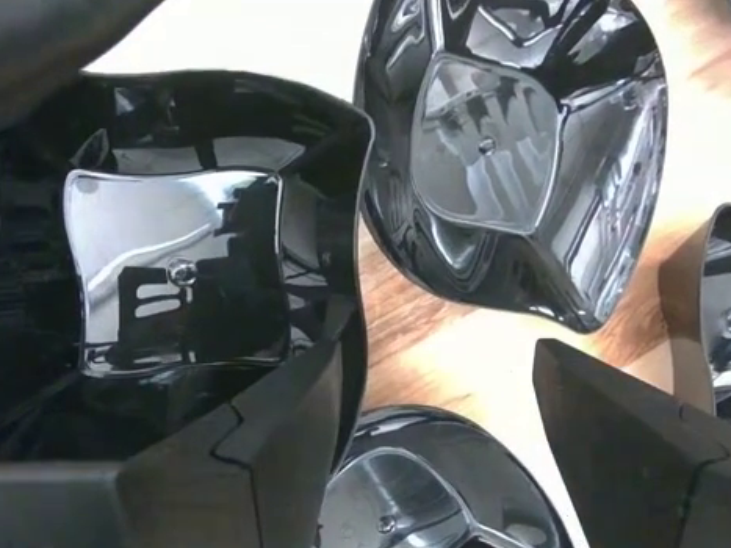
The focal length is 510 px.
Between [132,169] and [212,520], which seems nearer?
[212,520]

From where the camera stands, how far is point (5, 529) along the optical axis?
37 mm

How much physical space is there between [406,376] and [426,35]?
9.7 cm

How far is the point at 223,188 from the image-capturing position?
0.478ft

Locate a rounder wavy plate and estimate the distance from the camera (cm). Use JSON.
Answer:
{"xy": [518, 132], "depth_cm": 14.4}

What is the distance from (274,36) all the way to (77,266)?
0.084 meters

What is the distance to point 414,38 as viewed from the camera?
0.135 metres

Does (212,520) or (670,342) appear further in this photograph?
(670,342)

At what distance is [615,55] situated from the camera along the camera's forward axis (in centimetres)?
13.2

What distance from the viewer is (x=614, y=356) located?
161 millimetres

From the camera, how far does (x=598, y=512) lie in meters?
0.078

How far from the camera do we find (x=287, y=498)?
7.1 cm

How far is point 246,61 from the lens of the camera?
0.144m

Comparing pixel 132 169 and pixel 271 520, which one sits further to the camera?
pixel 132 169

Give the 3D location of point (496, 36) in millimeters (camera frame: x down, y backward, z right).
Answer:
(-65, -137, 36)

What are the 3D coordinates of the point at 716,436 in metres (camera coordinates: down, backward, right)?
(0.021, -0.062, 0.045)

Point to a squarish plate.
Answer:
(158, 288)

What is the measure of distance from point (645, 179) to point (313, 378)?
105 mm
